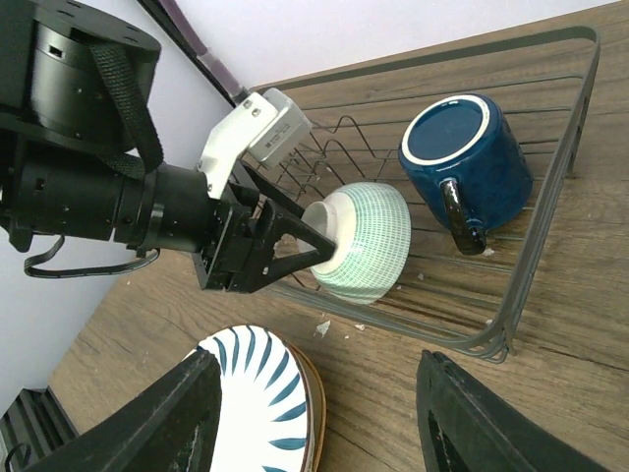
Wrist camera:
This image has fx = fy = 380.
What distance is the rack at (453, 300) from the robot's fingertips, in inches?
10.5 inches
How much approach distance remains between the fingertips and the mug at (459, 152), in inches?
8.2 inches
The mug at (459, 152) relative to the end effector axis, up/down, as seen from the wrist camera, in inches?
0.3 inches up
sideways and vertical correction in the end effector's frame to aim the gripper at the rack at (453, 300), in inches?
4.7 inches right, then 4.7 inches down
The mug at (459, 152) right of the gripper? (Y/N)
Y
